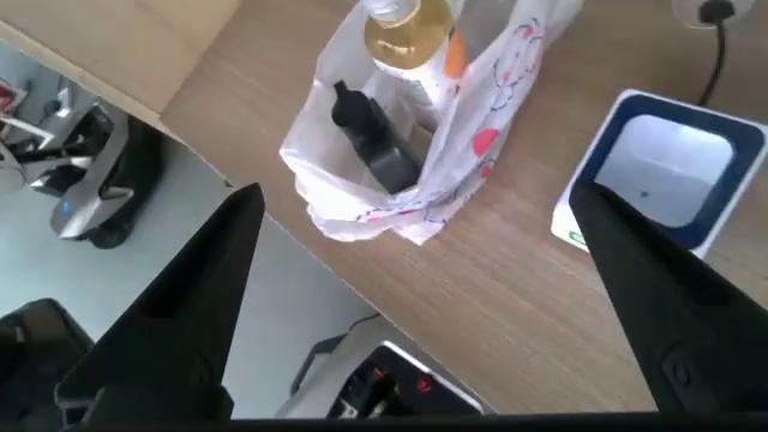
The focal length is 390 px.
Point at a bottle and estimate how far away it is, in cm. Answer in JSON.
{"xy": [417, 47], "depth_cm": 29.3}
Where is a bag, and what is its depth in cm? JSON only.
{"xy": [353, 210], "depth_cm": 36.3}
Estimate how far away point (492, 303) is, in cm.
34.7
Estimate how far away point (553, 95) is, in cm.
39.3
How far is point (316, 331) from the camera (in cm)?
125.8
